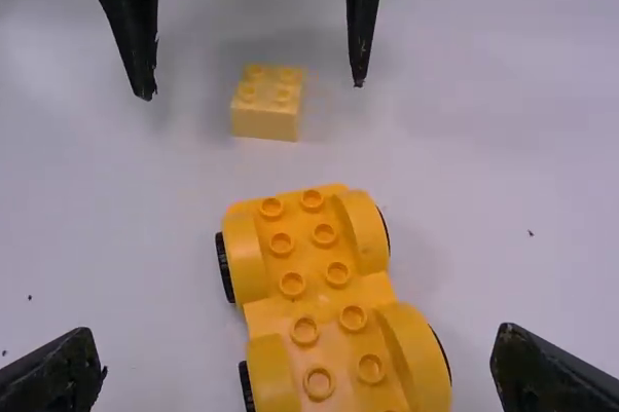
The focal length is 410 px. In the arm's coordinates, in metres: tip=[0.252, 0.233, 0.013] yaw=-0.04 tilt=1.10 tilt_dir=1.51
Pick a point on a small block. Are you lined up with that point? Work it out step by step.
Small block: at (268, 103)
Spot straight below the gripper: (294, 372)
Error right in the picture ≈ -0.011 m
Error up in the picture ≈ 0.125 m
Picture right, in the arm's axes = (cos(yaw), sin(yaw)) = (cos(-0.04), sin(-0.04)) = (0.999, -0.040)
Picture up, in the arm's axes = (-sin(yaw), cos(yaw)) = (0.040, 0.999)
Move = error right · picture right + error up · picture up = -0.011 · (0.999, -0.040) + 0.125 · (0.040, 0.999) = (-0.006, 0.125) m
New position = tip + move = (0.252, 0.233) + (-0.006, 0.125) = (0.246, 0.358) m
Length of the move = √((-0.006)² + 0.125²) = 0.125 m
Lined up (within 0.02 m)? 0.125 ≥ 0.02, so no
